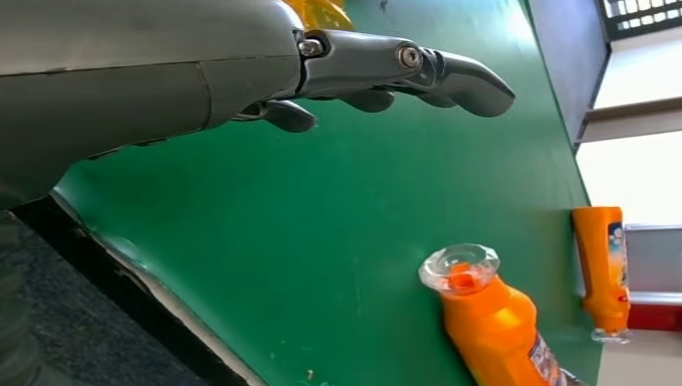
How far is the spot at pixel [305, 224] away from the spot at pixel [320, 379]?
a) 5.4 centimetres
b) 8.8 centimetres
b)
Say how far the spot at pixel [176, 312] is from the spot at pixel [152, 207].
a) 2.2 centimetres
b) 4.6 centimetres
b)
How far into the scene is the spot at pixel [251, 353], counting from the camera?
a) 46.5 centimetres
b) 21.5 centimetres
b)
